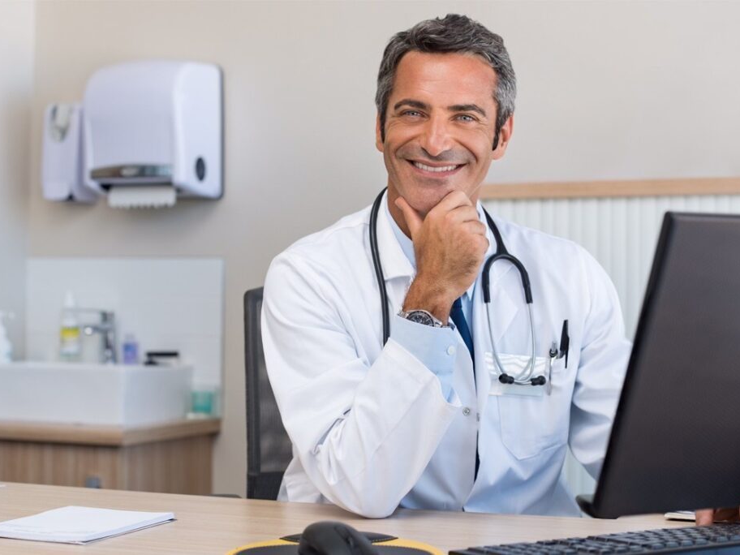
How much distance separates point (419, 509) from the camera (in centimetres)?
149

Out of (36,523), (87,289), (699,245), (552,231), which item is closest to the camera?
(699,245)

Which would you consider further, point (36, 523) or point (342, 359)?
point (342, 359)

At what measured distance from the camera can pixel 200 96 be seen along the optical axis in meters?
3.10

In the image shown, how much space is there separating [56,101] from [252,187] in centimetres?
78

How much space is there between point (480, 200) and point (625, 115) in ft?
1.48

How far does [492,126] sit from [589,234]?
3.21 feet

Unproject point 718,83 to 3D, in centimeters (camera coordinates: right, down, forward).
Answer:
(90, -50, 269)

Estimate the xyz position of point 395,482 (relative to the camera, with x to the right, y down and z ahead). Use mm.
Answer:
(33, 266, 1344)

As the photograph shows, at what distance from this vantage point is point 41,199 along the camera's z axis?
11.3ft

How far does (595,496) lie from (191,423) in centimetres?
229

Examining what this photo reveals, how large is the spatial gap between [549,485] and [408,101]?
670 millimetres

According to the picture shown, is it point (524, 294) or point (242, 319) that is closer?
point (524, 294)

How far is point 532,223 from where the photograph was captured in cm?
274

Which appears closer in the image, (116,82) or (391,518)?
(391,518)

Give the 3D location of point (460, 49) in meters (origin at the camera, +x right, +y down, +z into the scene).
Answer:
(0.15, -0.38, 1.71)

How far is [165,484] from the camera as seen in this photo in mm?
2983

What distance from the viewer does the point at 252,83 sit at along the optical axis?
125 inches

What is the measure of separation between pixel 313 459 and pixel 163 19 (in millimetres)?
2217

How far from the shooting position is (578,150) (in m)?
2.82

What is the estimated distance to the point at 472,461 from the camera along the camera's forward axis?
1.60 m

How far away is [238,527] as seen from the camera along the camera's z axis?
4.06 ft

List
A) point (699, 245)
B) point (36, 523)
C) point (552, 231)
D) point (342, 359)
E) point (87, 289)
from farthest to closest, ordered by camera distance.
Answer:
point (87, 289)
point (552, 231)
point (342, 359)
point (36, 523)
point (699, 245)
